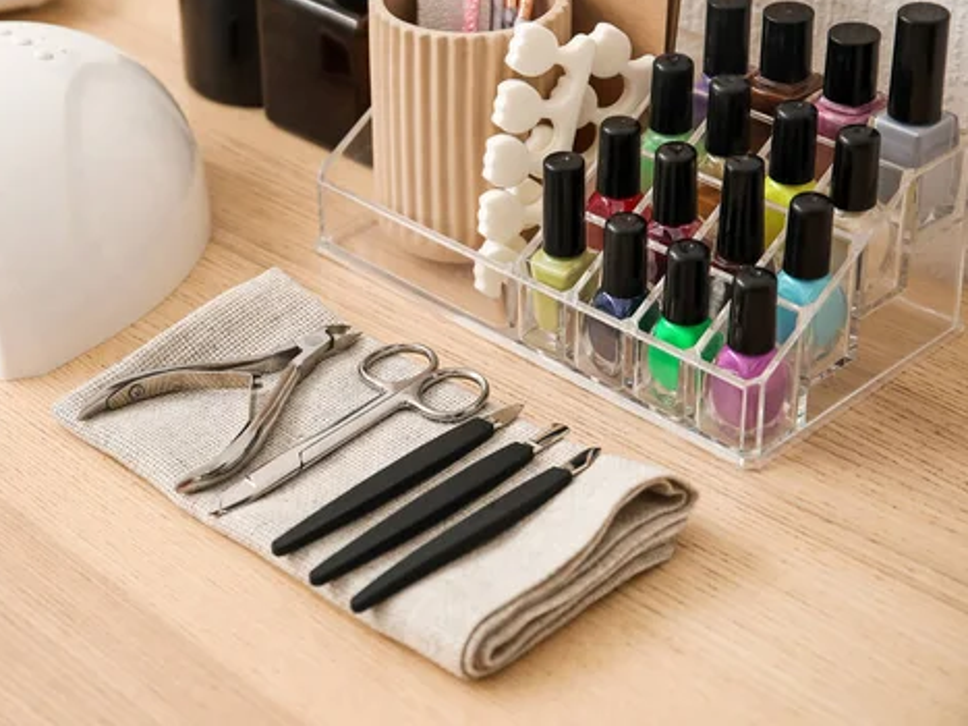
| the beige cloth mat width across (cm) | 10.8 |
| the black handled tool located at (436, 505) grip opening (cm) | 1.1 |
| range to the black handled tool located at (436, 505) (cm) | 104.7 |
